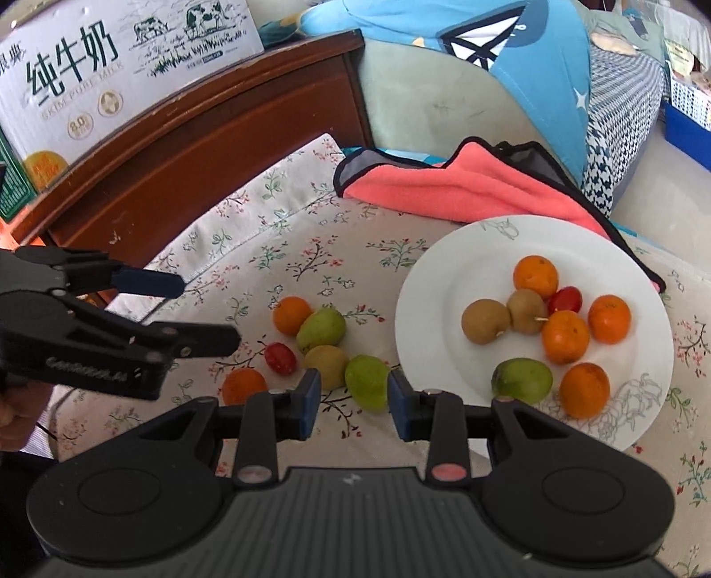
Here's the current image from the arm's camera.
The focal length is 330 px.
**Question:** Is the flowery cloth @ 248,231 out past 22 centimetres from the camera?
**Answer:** Yes.

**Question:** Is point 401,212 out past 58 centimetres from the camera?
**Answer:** No.

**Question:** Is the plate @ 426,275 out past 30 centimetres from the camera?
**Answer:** No.

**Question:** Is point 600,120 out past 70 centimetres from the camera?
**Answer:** No.

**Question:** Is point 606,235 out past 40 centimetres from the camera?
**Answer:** No.

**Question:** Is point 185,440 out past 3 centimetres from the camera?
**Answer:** Yes.

